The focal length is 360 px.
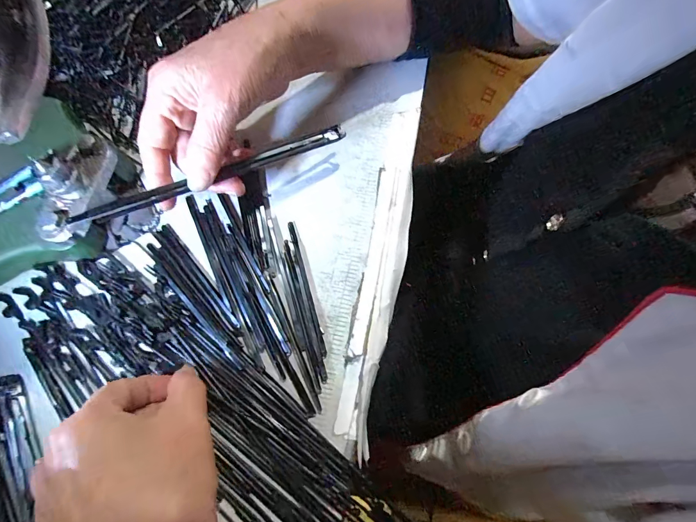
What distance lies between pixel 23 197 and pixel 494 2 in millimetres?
403

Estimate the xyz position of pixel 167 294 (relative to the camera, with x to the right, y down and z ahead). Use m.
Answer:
(-0.128, 0.023, 0.258)

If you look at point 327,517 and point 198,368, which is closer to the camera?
point 327,517

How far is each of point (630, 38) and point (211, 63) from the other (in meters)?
0.227

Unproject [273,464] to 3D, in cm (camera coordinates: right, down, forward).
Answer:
(-4.7, 12.7, 22.6)

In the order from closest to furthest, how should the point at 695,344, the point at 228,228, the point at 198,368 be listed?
the point at 695,344 < the point at 198,368 < the point at 228,228

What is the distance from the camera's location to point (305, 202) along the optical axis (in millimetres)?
279

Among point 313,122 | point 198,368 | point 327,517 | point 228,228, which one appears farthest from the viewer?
point 313,122

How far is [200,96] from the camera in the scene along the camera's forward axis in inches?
8.38

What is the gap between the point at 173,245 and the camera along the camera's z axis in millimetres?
271

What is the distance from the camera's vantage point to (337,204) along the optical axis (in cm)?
27.8

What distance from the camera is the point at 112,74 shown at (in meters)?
0.307

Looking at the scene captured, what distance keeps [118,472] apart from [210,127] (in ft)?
0.586

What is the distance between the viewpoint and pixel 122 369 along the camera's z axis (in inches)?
9.58

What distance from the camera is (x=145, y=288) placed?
10.22 inches

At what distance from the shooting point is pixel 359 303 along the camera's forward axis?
0.250 metres

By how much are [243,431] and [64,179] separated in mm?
199

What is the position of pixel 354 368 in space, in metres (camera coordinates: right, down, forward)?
(0.004, 0.071, 0.239)

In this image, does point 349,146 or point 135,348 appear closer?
point 135,348

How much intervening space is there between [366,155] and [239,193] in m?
0.105

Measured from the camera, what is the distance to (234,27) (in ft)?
0.718

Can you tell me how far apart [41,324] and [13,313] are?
25mm

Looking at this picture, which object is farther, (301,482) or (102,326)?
(102,326)
